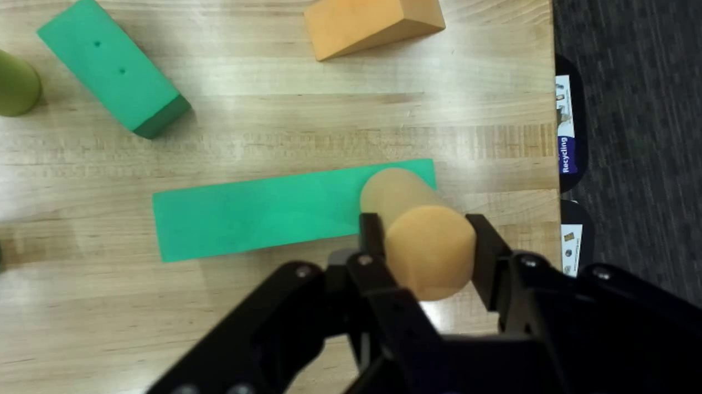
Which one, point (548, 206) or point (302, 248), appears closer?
point (302, 248)

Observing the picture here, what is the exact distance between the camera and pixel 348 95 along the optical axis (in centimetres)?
29.7

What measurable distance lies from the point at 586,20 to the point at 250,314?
1.719 metres

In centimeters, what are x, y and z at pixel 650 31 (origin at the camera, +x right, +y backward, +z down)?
(109.3, -148.7, -60.7)

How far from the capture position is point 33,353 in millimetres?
263

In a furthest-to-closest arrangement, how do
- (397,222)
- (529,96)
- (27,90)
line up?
(529,96)
(27,90)
(397,222)

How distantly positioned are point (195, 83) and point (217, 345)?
233 millimetres

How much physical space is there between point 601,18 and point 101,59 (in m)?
1.690

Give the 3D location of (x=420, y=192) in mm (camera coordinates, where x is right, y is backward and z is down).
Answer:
(30, -175, -2)

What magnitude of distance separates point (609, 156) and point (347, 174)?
1.594 m

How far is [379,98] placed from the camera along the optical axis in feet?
0.990

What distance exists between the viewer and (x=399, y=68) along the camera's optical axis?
0.304 meters

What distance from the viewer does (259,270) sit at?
287 mm

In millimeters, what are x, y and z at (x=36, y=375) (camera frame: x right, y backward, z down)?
(-204, -264, 116)

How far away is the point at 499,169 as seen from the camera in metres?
0.320

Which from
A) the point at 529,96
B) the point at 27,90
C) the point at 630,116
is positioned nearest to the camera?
the point at 27,90

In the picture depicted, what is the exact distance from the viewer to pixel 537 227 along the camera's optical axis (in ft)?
1.072

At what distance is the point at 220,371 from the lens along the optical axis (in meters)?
0.081

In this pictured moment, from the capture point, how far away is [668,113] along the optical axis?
4.993 feet

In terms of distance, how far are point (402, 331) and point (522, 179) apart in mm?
272

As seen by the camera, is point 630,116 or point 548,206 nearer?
point 548,206

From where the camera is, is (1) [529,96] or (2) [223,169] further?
(1) [529,96]

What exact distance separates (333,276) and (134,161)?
20.9 cm
